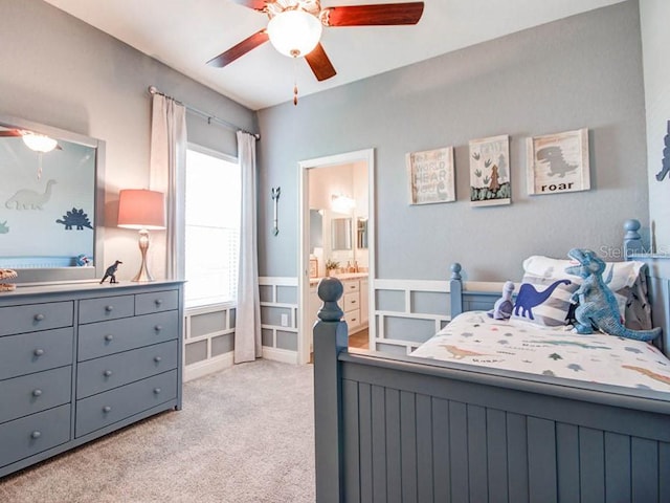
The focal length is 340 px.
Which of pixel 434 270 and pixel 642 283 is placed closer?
pixel 642 283

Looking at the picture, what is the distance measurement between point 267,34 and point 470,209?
6.25 ft

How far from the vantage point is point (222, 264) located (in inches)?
139

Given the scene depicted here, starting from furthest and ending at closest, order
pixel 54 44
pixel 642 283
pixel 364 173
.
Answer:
1. pixel 364 173
2. pixel 54 44
3. pixel 642 283

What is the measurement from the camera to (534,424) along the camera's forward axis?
79cm

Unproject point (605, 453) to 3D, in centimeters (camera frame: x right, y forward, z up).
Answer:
(57, 72, -43)

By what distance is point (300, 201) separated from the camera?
363 cm

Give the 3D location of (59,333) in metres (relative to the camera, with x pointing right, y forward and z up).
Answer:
(-1.50, 1.86, -0.45)

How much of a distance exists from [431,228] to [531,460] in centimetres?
225

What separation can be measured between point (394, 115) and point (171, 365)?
8.99 ft

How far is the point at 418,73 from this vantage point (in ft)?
9.81

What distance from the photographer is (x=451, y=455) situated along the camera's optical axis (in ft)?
2.94

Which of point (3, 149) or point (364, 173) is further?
point (364, 173)

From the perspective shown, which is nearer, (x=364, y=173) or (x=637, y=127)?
(x=637, y=127)

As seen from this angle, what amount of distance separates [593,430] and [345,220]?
5056 mm

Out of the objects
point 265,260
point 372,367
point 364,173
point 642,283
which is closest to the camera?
point 372,367

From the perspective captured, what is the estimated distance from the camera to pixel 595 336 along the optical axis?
1.66m

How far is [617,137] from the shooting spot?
2270mm

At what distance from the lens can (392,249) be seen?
10.2 ft

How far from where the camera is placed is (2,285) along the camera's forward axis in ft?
5.84

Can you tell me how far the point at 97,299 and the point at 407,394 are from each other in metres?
1.94

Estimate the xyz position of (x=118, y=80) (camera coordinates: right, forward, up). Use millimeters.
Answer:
(-1675, 2658, 1327)

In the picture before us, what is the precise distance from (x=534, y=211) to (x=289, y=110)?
8.47 feet
